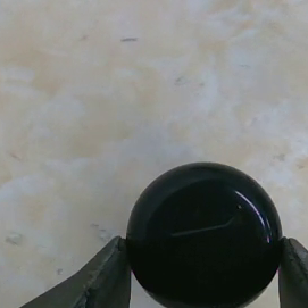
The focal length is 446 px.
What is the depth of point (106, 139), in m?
0.203
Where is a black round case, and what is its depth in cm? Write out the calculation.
Position in the image: (203, 233)
Edge pixels: (126, 240), (281, 240)
Span in pixels = 281 - 126 = 155 px
Physical span ≈ 4.7 cm
Distance from the camera = focal length * physical span / span in pixels = 446 * 4.7 / 155 = 13.5 cm
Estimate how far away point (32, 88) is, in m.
0.203
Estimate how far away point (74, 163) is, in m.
0.201
